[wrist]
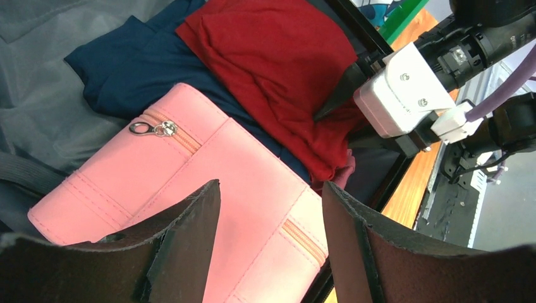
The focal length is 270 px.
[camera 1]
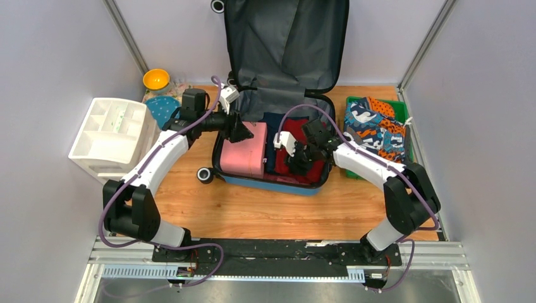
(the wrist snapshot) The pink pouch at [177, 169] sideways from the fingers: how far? Left by 66 millimetres
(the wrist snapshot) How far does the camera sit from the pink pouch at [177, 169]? 194 millimetres
